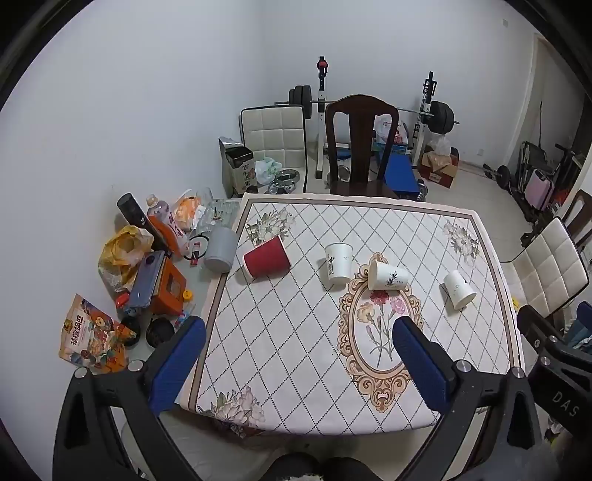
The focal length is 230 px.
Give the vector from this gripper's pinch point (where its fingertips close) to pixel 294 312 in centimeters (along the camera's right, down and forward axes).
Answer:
(-0.8, 11.5, 41.1)

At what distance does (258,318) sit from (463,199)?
2.34 m

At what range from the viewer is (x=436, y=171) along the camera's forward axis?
189.2 centimetres

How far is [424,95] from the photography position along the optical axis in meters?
1.50

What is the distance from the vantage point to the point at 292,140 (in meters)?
1.34

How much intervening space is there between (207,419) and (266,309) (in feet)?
1.65

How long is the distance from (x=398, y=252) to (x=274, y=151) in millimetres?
1116

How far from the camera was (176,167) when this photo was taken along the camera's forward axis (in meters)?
0.76

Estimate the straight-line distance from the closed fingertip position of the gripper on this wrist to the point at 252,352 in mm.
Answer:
421

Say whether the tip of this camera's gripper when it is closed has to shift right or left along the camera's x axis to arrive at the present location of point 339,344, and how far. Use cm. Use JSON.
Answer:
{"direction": "right", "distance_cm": 9.7}

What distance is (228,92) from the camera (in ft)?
3.46

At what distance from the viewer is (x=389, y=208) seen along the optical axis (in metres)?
0.74

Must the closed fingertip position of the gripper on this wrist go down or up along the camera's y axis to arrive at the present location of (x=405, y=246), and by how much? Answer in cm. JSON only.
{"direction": "up", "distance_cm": 4.8}

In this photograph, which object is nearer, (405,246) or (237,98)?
(405,246)

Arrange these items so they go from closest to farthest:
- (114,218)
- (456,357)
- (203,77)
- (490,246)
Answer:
(456,357), (114,218), (490,246), (203,77)

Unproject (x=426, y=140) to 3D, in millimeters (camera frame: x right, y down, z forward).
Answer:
(1344, -1145, 1884)

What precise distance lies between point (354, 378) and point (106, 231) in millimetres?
735

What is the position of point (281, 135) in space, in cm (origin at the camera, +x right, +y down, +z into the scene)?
(-10.4, -74.3, 132.5)

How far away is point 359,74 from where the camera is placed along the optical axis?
5.338ft

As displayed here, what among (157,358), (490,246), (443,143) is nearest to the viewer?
(157,358)

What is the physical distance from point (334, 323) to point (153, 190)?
709 mm

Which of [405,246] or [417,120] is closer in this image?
[405,246]

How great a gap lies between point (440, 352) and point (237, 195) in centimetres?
134.3

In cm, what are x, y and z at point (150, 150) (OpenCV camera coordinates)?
(-49.6, -33.6, 59.1)

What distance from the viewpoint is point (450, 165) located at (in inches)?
69.50

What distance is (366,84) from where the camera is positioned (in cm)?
170.8
